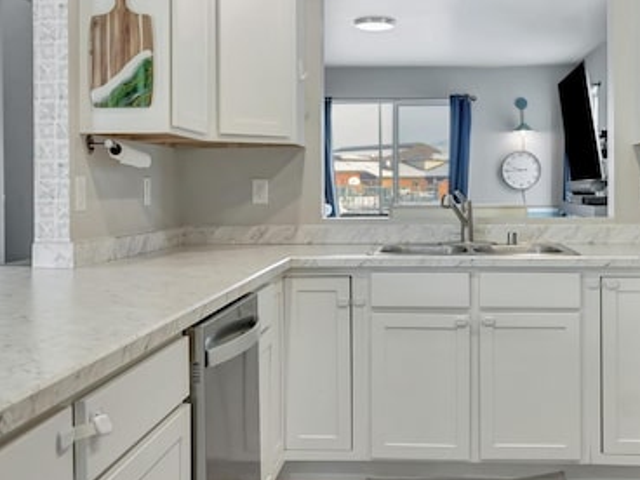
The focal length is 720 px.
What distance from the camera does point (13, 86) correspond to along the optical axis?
5.15m

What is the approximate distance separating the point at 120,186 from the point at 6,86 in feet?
9.29

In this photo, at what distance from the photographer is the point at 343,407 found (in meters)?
2.80

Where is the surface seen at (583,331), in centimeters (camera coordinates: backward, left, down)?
(-266, -100, 35)

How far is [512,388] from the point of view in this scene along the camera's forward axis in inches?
107

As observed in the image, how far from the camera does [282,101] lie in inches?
120

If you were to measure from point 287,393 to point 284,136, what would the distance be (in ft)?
3.51

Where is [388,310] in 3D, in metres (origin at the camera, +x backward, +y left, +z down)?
(-2.76, -0.27, 0.27)

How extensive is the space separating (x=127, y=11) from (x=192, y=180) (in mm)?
1129

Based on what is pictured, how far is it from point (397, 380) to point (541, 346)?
57cm

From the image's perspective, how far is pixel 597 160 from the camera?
6012 millimetres

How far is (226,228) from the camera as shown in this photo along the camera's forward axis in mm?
3445

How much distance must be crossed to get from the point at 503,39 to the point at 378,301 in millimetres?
4519

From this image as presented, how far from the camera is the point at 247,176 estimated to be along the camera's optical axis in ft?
11.3

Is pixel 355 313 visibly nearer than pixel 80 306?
No

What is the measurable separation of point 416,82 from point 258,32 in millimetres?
5577

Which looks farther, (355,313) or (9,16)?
(9,16)

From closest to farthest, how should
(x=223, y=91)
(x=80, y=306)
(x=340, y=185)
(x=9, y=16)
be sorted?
(x=80, y=306) < (x=223, y=91) < (x=9, y=16) < (x=340, y=185)

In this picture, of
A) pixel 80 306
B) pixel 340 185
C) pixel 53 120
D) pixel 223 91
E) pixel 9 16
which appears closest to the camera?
pixel 80 306

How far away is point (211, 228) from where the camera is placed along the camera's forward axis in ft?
11.4

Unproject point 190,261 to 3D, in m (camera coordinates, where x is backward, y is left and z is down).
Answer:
(-2.59, 0.45, 0.08)

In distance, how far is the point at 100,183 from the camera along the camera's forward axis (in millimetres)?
2646

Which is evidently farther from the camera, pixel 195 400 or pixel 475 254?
pixel 475 254
